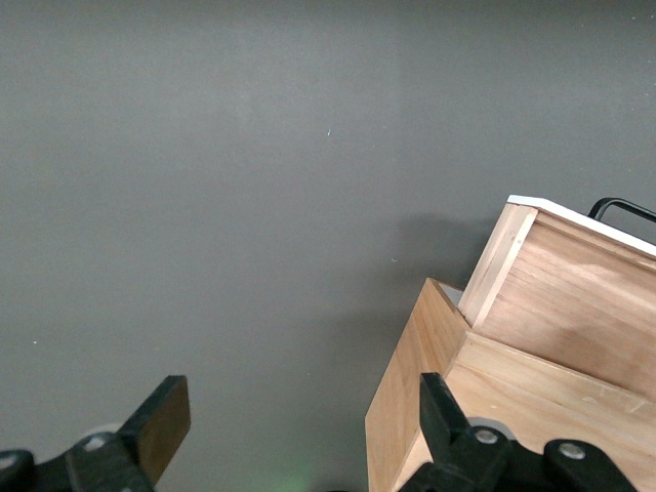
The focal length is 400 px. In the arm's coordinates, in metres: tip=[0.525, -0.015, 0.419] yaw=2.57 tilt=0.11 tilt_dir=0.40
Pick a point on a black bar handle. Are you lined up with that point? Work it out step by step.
Black bar handle: at (622, 204)
Spot straight below the gripper: (342, 240)
Gap right in the image ~ 0.296 m
Gap up in the image ~ 0.058 m
Image right, in the arm's axes = (cos(yaw), sin(yaw)) = (cos(2.57), sin(2.57)) = (-0.841, 0.541)
Image up, in the arm's axes = (-sin(yaw), cos(yaw)) = (-0.541, -0.841)
Move = gap right * image right + gap up * image up = 0.296 * (-0.841, 0.541) + 0.058 * (-0.541, -0.841) = (-0.280, 0.111) m
New position = tip + move = (0.525, -0.015) + (-0.280, 0.111) = (0.245, 0.096) m
Length of the move = sqrt((-0.280)**2 + 0.111**2) = 0.301 m
Lined up (within 0.02 m)? 0.301 >= 0.02, so no
